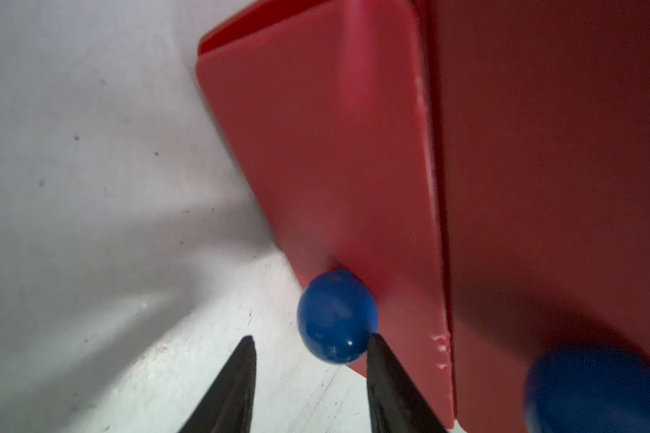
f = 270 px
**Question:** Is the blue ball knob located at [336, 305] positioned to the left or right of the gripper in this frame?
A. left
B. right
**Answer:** B.

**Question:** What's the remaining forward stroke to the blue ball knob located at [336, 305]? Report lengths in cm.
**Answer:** 0.6 centimeters

